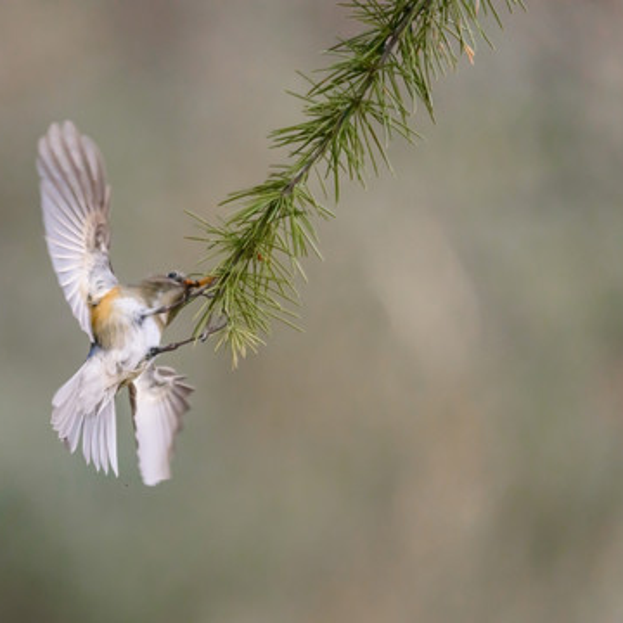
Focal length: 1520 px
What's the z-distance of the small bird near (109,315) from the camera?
545 mm

